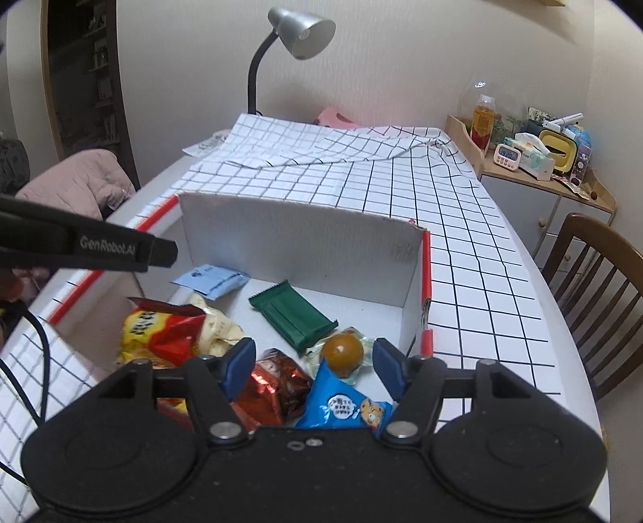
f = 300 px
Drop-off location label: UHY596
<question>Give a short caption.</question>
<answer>A gripper reaches over a box of colourful wrapped snacks on a checked tablecloth.</answer>
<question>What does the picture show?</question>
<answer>A black gripper is held over an open white box of small wrapped packets, on a table with a white and black grid-patterned cloth.</answer>
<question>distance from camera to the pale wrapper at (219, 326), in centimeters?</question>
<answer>26.9 centimeters</answer>
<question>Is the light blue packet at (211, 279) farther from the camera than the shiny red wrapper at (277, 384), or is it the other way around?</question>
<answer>The light blue packet</answer>
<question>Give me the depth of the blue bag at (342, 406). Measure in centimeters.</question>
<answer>19.7 centimeters</answer>
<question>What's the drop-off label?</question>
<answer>The drop-off label is UHY596.</answer>
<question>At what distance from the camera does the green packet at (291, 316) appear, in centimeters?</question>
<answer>30.7 centimeters</answer>
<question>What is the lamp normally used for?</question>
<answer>It is used to light up the area around it.</answer>
